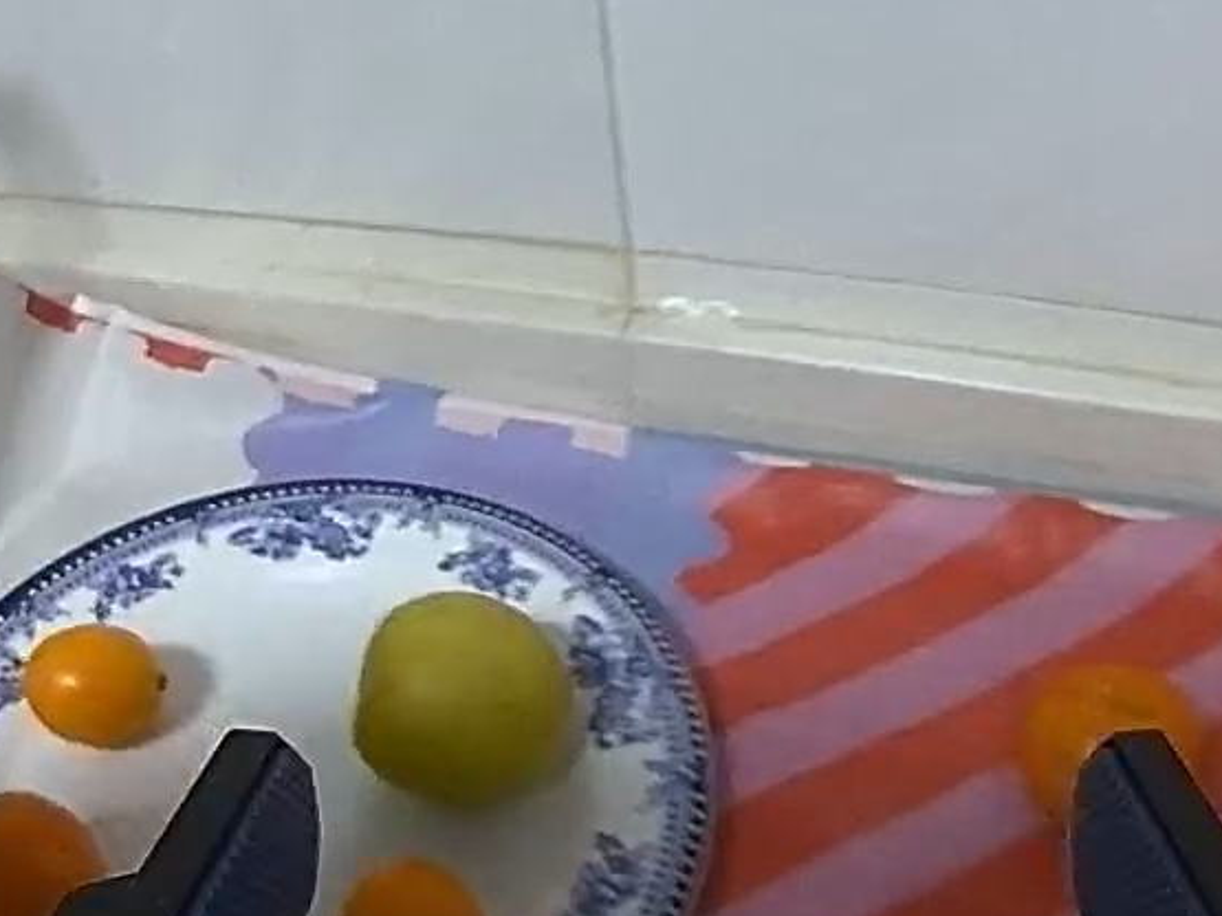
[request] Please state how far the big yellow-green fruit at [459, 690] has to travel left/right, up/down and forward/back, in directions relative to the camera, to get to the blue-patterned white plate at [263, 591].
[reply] 70 millimeters left, 9 millimeters up, 77 millimeters forward.
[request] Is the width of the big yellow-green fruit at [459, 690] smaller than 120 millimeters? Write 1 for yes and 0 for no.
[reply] 1
